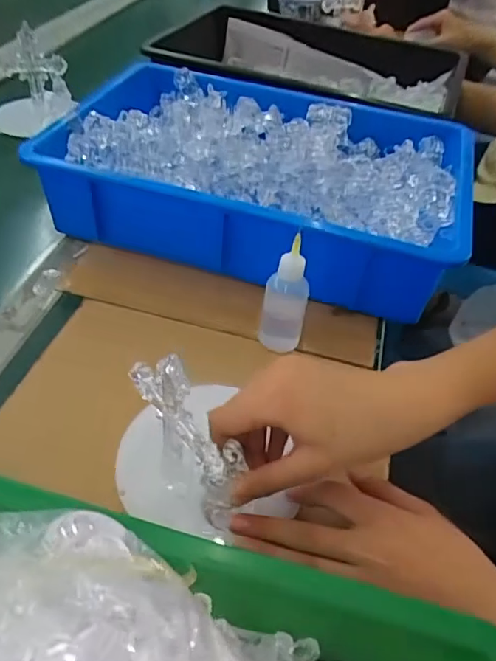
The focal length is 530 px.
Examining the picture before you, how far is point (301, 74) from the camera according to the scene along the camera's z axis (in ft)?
2.940

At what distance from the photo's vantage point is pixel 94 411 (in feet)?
1.406

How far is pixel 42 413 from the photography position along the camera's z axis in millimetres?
410

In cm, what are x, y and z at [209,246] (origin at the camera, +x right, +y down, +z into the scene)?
(-3.6, -7.9, 49.7)

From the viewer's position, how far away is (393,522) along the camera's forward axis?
0.314 meters

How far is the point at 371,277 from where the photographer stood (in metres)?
0.457

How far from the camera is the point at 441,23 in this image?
100.6 centimetres

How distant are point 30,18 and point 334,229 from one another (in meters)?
1.712

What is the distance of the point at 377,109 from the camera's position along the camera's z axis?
2.028 ft

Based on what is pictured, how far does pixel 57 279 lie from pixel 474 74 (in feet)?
3.215

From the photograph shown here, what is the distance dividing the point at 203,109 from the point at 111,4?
115.4 centimetres

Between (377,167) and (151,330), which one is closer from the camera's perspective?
(151,330)

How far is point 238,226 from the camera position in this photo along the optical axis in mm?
464

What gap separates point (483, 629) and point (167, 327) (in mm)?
324

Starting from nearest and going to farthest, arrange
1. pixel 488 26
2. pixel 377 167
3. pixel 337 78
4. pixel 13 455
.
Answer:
pixel 13 455 < pixel 377 167 < pixel 337 78 < pixel 488 26

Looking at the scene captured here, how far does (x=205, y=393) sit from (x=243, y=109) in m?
0.371

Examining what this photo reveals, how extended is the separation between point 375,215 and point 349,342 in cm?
14.0

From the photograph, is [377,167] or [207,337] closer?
[207,337]

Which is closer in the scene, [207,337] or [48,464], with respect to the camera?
[48,464]

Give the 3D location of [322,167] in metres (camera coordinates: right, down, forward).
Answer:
(0.080, -0.174, 0.564)

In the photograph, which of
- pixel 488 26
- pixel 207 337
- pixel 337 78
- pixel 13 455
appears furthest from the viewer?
pixel 488 26

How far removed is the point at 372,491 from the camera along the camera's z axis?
33.5 cm

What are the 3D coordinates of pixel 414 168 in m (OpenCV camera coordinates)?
(0.173, -0.169, 0.552)
